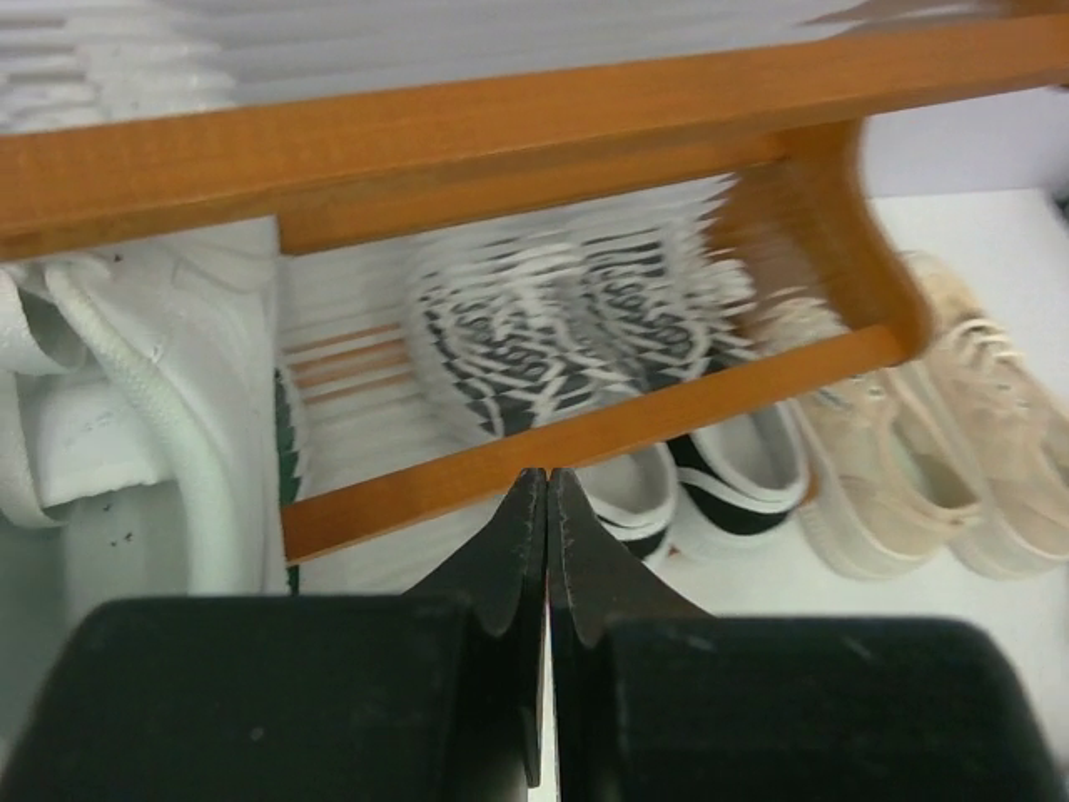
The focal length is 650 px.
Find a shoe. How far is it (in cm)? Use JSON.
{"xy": [1008, 425], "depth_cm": 41.9}
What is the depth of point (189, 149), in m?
0.119
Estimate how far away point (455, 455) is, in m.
0.248
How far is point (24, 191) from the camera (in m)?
0.110
